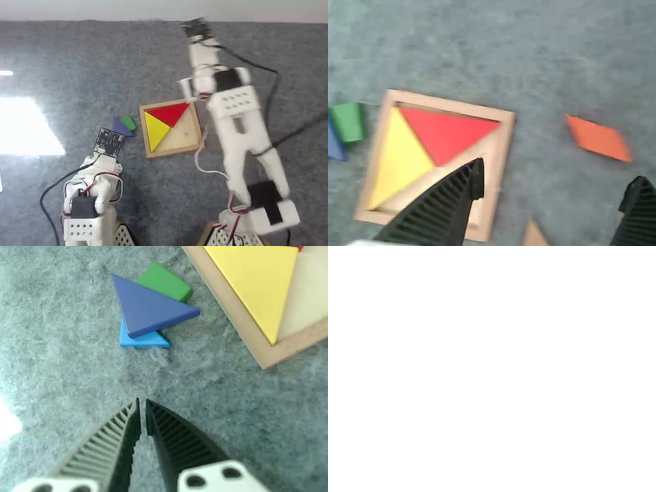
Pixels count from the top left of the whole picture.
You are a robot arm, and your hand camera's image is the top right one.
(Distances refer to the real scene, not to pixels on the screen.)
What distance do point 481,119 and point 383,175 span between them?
0.361 ft

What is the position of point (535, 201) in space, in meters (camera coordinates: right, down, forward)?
(0.042, 0.076, 0.250)

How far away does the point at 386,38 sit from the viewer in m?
0.263

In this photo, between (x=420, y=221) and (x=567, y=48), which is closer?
(x=420, y=221)

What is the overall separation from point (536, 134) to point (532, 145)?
0.038 feet

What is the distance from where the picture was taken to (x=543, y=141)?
0.253 metres

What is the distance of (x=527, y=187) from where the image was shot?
25.1 cm

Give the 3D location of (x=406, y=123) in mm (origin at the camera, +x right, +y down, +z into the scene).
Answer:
(-83, 1, 249)

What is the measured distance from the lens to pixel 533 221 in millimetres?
249

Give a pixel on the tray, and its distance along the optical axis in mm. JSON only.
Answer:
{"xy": [504, 154], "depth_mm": 247}

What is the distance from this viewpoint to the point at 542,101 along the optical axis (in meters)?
0.255

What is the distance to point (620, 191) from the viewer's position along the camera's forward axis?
24.9cm

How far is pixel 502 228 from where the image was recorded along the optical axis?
0.249 metres

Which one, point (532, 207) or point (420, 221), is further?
point (532, 207)

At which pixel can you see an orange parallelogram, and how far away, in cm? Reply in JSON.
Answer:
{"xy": [598, 138], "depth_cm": 24.7}

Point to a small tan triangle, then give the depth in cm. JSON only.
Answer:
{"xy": [536, 242], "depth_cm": 24.3}

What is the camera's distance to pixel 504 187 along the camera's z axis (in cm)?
25.1

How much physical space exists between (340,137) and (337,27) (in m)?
0.113

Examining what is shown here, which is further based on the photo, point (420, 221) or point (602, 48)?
point (602, 48)

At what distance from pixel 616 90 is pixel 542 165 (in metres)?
0.104
